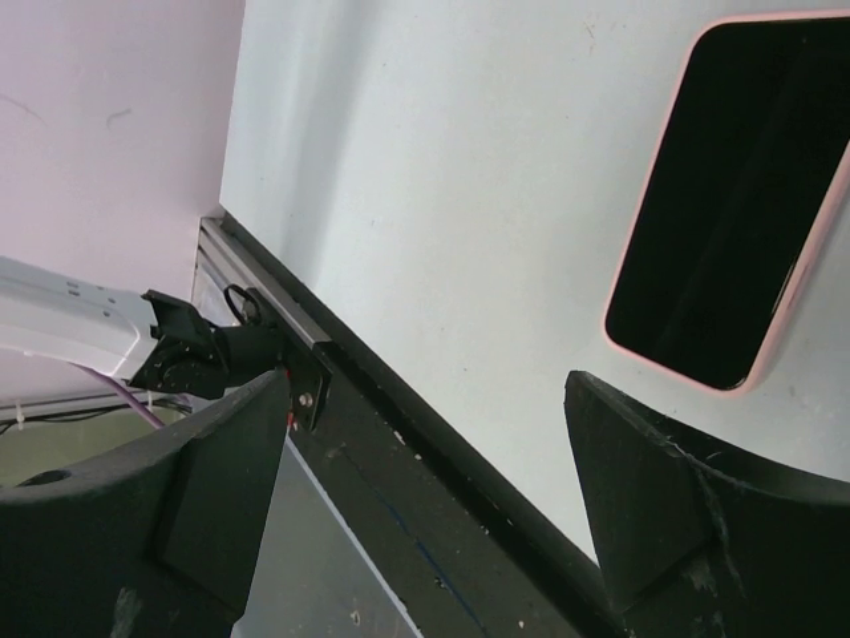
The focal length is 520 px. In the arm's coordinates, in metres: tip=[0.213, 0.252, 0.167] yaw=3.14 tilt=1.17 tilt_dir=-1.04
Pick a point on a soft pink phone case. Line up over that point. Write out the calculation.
Soft pink phone case: pixel (798, 278)
Going straight down, the gripper lands at: (661, 362)
Offset right in the image ≈ 0.054 m
Offset up in the image ≈ 0.034 m
Image right, in the arm's axes = (cos(yaw), sin(yaw)) = (cos(3.14), sin(3.14)) = (-1.000, 0.002)
Image up, in the arm's axes = (-sin(yaw), cos(yaw)) = (-0.002, -1.000)
Move = offset right · image right + offset up · image up = 0.054 · (-1.000, 0.002) + 0.034 · (-0.002, -1.000) = (-0.054, -0.034) m
Target = tip + move = (0.213, 0.252) + (-0.054, -0.034) = (0.159, 0.218) m
Distance to move = √((-0.054)² + (-0.034)²) = 0.064 m
Lined up already (within 0.02 m)? 0.064 ≥ 0.02, so no
